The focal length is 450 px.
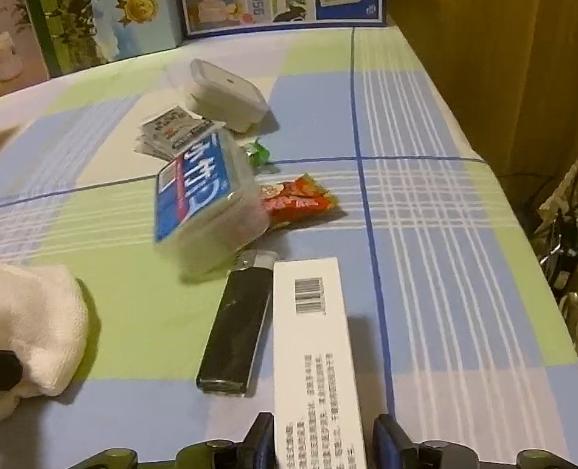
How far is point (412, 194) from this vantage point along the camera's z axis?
0.280m

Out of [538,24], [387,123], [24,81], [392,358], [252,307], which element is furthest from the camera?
[538,24]

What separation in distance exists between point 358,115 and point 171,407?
27.6 cm

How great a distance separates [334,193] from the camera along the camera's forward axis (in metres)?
0.288

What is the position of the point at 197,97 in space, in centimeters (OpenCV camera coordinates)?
(-6.8, -10.3, 32.5)

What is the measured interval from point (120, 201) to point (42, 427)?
0.573 ft

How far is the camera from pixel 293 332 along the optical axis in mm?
139

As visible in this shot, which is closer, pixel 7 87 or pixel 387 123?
pixel 387 123

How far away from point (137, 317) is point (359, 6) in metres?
0.516

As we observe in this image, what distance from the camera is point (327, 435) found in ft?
0.363

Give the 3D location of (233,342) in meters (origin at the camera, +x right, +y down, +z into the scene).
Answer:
(-0.025, 0.047, 0.197)

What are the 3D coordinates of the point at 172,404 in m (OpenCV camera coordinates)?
(-0.051, 0.071, 0.182)

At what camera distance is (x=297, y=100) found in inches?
15.82

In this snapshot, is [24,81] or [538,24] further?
[538,24]

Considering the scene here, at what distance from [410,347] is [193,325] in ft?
0.340

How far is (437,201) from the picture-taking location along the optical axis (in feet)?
0.898

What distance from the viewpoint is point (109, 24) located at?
553 millimetres

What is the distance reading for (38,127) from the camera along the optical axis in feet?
1.495

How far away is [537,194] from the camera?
866 mm

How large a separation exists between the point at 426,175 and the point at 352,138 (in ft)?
0.232

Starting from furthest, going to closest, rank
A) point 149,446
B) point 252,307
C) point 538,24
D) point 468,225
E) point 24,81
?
point 538,24
point 24,81
point 468,225
point 252,307
point 149,446

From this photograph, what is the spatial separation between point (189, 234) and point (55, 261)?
0.378 feet

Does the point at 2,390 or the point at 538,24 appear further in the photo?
the point at 538,24
